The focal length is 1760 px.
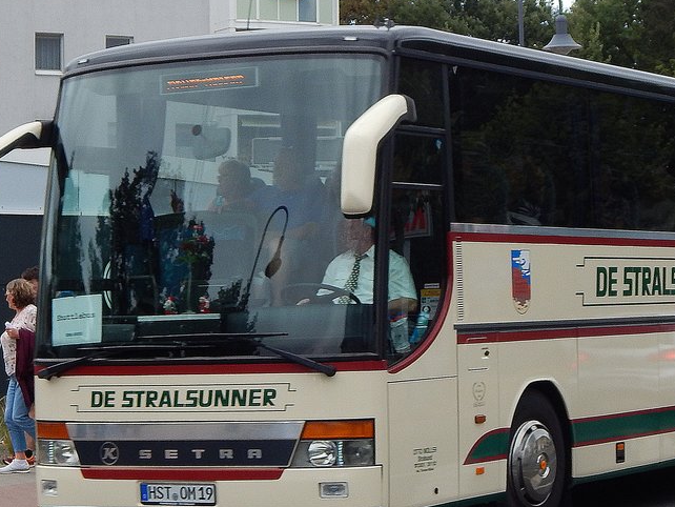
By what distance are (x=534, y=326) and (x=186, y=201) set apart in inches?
107

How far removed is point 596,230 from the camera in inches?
511

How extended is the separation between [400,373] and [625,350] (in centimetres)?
325

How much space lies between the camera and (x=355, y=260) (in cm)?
1044

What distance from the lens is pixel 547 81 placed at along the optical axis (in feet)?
41.1

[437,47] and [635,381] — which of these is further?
[635,381]

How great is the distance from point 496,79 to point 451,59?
1.97 ft

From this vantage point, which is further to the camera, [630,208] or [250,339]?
[630,208]

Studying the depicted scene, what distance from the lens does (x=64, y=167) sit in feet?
37.5

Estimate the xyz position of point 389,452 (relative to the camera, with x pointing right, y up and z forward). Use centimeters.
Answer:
(31, -118, 1045)

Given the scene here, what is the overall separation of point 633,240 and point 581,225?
870 millimetres

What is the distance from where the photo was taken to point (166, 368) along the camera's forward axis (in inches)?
424

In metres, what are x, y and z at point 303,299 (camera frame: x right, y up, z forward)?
(-0.20, -0.27, 10.51)

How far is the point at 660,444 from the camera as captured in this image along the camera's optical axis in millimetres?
13731

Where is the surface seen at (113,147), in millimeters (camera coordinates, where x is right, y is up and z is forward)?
(-1420, 670, 11261)

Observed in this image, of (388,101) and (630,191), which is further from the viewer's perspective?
(630,191)

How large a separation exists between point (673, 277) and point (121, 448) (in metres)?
5.21

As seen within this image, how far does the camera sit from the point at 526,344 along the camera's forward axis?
12.0m

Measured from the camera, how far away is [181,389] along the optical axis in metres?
10.7

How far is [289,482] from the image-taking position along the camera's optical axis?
409 inches

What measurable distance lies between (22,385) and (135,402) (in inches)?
224
